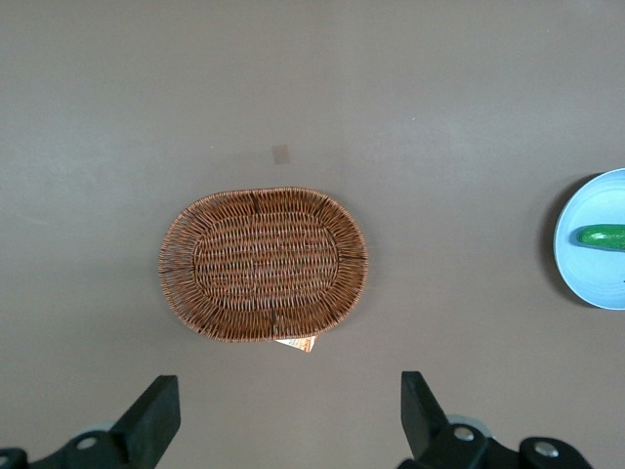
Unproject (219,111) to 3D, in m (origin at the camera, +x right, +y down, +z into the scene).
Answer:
(-0.142, -0.189, 0.558)

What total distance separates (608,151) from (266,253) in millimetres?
551

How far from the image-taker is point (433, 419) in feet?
0.343

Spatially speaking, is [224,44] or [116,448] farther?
[224,44]

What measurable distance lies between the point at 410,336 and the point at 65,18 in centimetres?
69.7

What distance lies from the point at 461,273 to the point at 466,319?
7.6 cm

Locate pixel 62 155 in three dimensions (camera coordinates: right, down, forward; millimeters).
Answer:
(-376, -124, 559)

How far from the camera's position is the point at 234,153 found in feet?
1.860

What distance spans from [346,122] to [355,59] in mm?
92

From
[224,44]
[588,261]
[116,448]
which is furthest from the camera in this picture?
[588,261]

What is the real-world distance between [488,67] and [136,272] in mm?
617

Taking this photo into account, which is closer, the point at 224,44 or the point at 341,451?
the point at 224,44

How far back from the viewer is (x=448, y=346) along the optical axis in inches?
24.13

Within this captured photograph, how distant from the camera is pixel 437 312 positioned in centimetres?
60.6

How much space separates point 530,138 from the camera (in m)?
0.576

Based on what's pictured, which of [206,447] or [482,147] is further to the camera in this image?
[206,447]

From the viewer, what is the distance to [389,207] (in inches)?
23.07

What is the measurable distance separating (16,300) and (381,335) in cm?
57.3

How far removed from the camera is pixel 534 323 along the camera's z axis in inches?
24.08

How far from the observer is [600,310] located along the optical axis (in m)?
0.614

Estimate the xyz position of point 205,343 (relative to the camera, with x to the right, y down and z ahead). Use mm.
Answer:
(-174, 165, 601)

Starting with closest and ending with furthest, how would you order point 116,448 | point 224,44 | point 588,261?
point 116,448
point 224,44
point 588,261

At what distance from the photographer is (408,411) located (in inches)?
4.98
